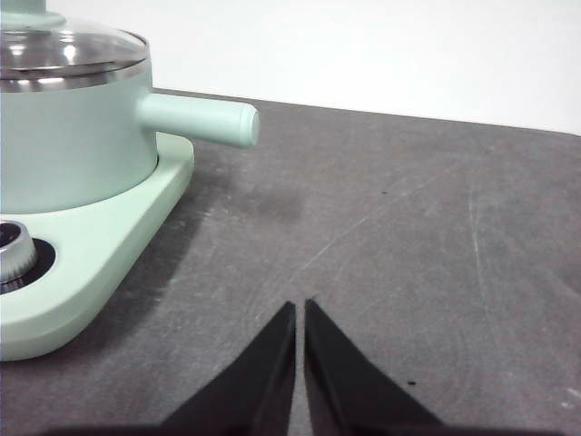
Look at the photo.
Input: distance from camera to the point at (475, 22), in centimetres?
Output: 62.3 centimetres
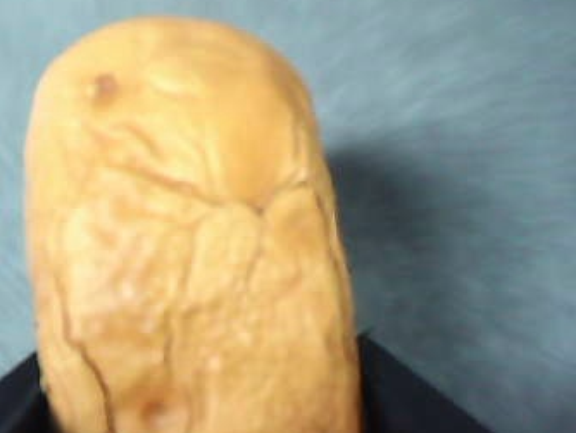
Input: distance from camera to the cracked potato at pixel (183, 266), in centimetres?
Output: 10.0 centimetres
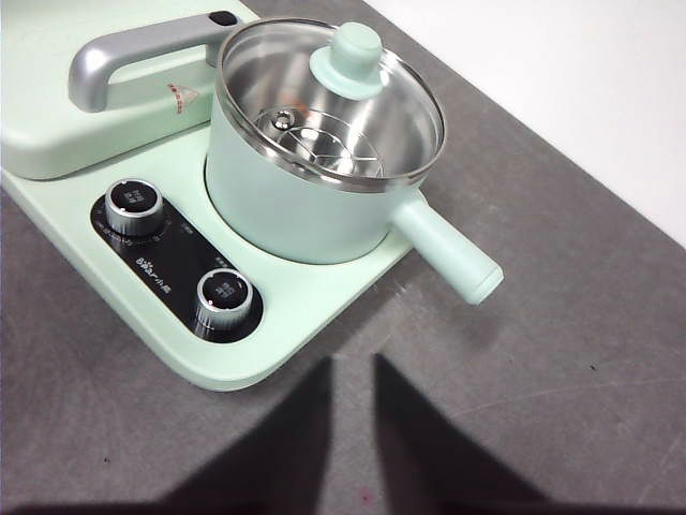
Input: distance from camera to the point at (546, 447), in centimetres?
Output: 39.1 centimetres
